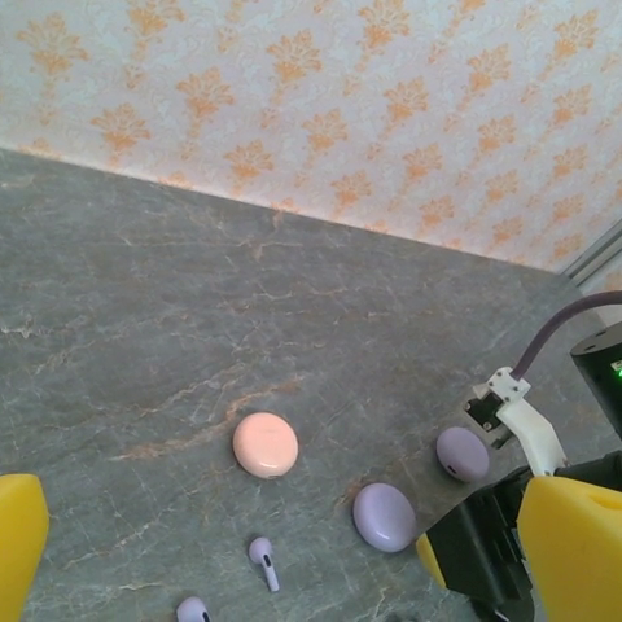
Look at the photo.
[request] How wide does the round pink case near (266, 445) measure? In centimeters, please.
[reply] 4.9cm.
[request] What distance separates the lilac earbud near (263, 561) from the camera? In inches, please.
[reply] 12.7in.
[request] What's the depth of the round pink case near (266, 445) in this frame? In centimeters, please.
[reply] 36.9cm.
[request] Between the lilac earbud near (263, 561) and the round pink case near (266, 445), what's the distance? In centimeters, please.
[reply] 7.8cm.
